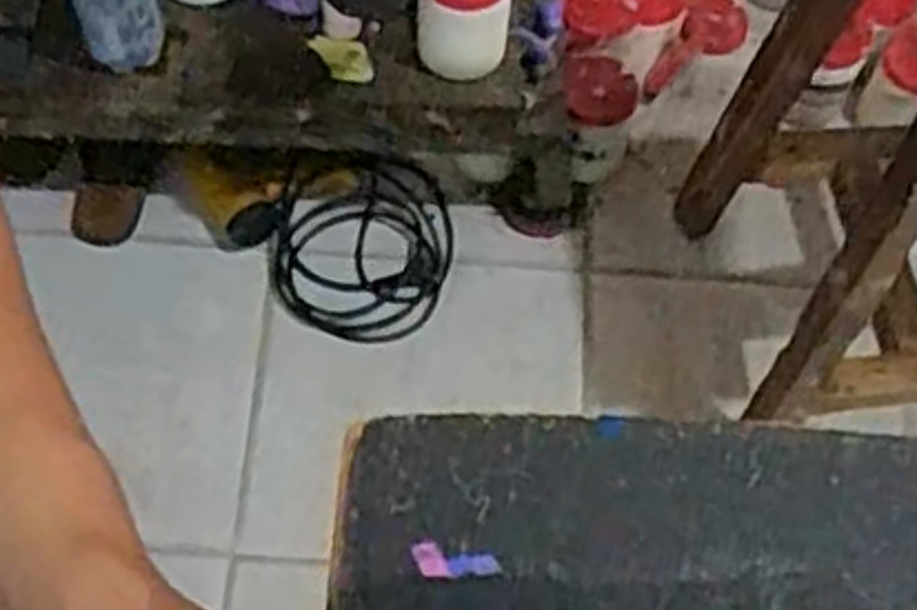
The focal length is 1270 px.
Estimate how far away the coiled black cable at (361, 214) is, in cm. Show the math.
Opposite edges: (267, 248), (454, 248)
True span: about 24.1 cm
Span in the image = 454 - 267 = 187 px
Depth = focal length * true span / span in the image = 1270 * 24.1 / 187 = 163.7 cm
